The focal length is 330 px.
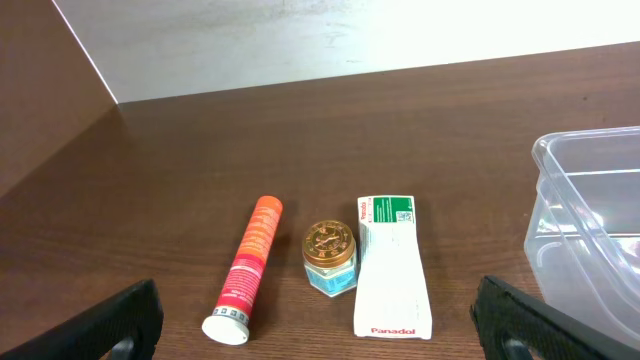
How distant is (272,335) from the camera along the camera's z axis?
0.247 metres

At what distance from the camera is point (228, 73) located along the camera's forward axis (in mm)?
622

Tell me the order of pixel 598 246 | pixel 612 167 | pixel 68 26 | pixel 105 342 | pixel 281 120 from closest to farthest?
pixel 105 342 < pixel 598 246 < pixel 612 167 < pixel 281 120 < pixel 68 26

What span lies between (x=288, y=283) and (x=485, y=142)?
0.917 ft

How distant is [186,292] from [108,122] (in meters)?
0.491

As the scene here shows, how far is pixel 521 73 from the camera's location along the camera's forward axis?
0.496m

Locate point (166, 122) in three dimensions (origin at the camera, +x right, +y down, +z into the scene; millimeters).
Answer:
(-276, -104, 577)

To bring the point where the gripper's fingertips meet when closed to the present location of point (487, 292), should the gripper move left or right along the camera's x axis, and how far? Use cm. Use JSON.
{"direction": "right", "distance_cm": 4.7}

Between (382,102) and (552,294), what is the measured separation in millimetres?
342

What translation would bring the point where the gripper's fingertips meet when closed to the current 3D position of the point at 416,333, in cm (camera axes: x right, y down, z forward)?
(6.5, 6.8, 12.1)

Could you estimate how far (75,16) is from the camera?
587mm

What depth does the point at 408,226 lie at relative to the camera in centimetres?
26.8

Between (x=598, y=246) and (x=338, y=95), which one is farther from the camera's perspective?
(x=338, y=95)

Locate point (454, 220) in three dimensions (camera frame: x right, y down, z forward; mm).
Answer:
(124, 37, 301)

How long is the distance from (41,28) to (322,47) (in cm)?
48.4

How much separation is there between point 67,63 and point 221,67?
0.920 ft

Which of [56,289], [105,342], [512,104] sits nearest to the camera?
[105,342]

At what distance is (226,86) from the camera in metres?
0.639

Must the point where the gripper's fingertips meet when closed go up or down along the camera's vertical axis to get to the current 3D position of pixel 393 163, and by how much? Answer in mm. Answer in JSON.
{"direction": "up", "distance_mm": 54}

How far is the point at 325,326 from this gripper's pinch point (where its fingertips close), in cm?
16.8

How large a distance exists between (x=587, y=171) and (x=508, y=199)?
3.27 inches

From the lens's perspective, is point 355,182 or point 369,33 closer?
point 355,182

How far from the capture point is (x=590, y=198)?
245 mm

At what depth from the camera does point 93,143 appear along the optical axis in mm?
565

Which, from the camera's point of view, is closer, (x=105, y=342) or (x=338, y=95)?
(x=105, y=342)

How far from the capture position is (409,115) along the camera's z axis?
1.499 feet

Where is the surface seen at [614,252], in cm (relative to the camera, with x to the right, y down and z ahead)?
(13.5, 3.3, 14.7)
